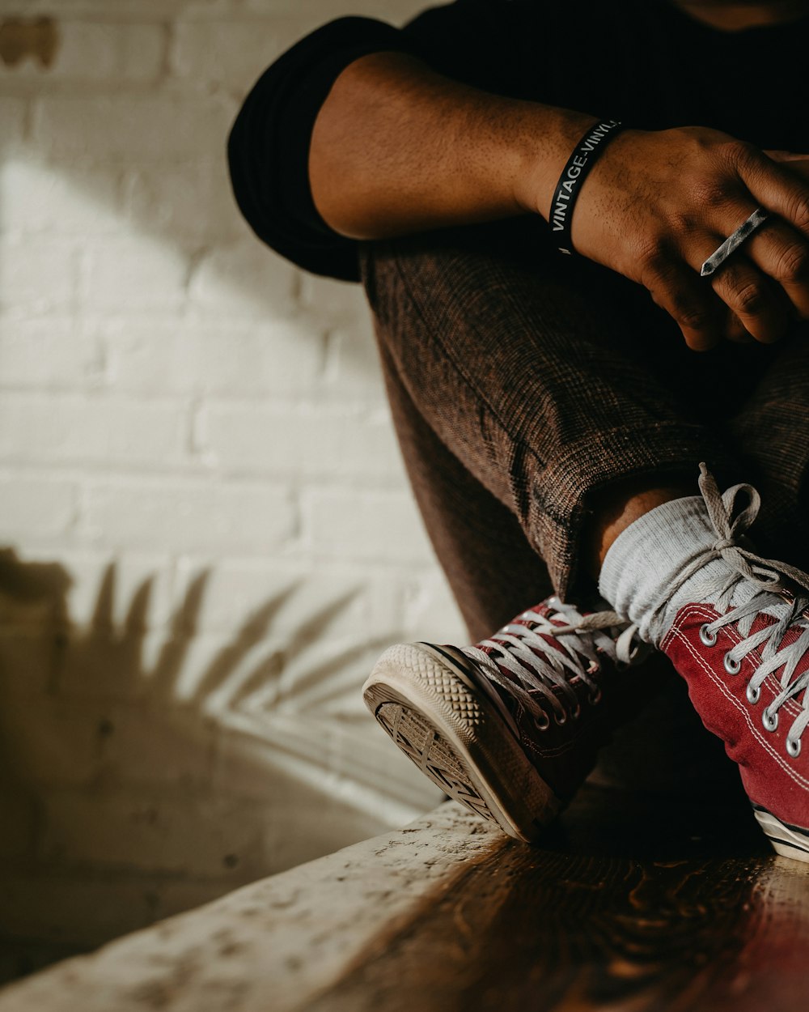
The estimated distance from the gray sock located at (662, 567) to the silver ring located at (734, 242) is 18 cm.
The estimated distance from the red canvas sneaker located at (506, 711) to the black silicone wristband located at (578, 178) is 31 cm.
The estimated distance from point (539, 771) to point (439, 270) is 32 cm.
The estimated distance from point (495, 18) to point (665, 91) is 14 cm.
